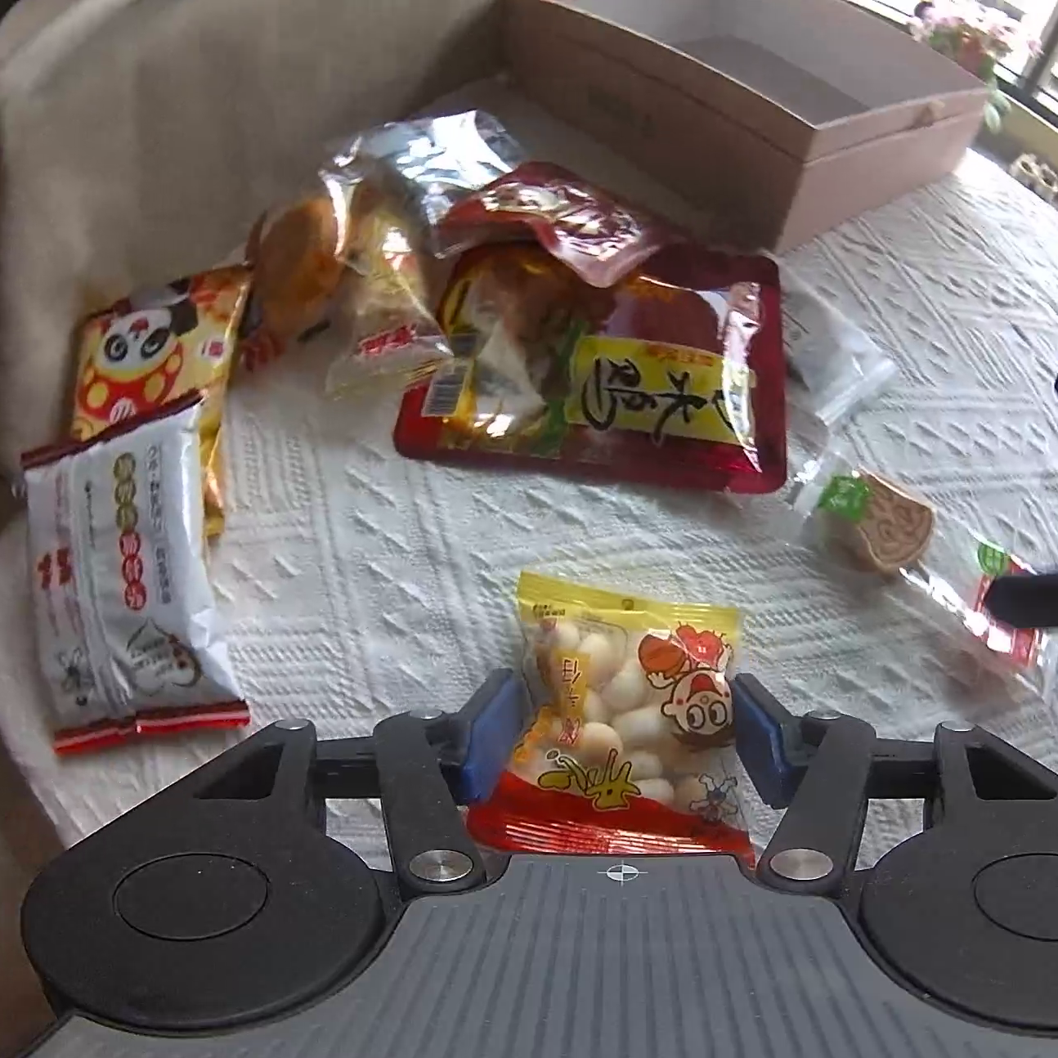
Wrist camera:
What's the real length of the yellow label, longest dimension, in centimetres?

Estimated 5.1 cm.

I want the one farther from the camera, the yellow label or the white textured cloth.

the white textured cloth

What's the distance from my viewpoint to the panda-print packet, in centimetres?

16.9 cm or so.

